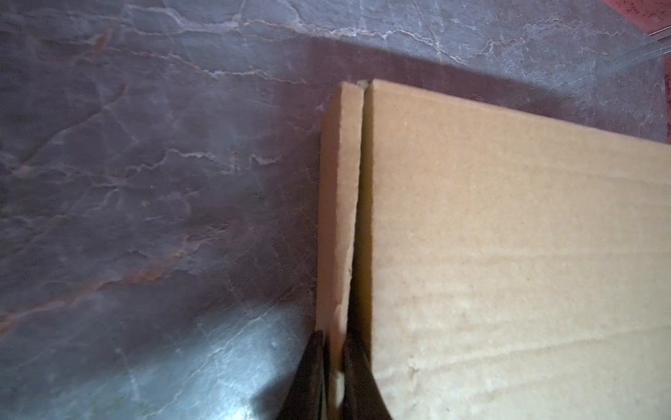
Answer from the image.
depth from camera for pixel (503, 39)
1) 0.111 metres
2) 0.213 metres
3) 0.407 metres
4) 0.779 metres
2) 0.213 metres
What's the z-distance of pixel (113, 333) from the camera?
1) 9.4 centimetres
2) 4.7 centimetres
1) 9.4 centimetres
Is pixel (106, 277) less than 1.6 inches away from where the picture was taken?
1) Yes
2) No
2) No
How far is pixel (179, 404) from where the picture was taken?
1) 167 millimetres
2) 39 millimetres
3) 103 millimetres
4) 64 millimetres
3) 103 millimetres
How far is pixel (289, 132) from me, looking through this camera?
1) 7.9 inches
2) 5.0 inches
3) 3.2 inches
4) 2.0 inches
2) 5.0 inches
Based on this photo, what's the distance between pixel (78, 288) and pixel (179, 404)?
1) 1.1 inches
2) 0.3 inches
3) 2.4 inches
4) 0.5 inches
3) 2.4 inches
